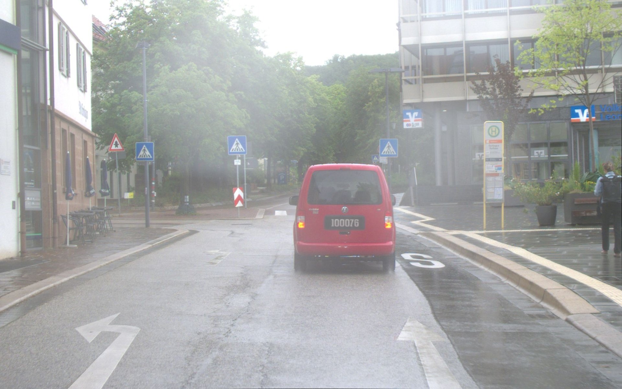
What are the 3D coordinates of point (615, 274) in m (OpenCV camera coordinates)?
(4.59, 1.24, 16.64)

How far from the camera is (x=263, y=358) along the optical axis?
9.47 m

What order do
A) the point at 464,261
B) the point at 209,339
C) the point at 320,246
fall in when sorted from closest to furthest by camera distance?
1. the point at 209,339
2. the point at 320,246
3. the point at 464,261

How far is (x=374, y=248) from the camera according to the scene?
701 inches

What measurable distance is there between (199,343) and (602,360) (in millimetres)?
3702

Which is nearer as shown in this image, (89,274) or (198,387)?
(198,387)

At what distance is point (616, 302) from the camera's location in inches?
524

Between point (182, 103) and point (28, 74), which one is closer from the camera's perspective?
point (28, 74)

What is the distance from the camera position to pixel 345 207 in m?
17.9

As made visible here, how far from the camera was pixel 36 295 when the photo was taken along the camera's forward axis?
14.7 meters

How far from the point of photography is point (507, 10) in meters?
61.8

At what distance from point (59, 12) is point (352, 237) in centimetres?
1194

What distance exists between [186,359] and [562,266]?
32.1 feet

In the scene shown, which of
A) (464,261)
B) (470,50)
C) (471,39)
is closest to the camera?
(464,261)

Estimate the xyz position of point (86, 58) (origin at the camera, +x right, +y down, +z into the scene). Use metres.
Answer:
(-6.24, -3.68, 31.15)

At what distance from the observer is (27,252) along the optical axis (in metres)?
22.0

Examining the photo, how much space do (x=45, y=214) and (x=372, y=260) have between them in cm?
998

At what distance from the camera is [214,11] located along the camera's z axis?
198 feet

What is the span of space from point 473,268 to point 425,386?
11753mm

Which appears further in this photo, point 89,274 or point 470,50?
point 470,50

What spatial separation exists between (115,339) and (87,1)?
71.9 feet

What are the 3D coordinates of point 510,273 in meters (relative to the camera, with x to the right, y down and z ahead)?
(3.30, 1.34, 18.20)

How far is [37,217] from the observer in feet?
84.0
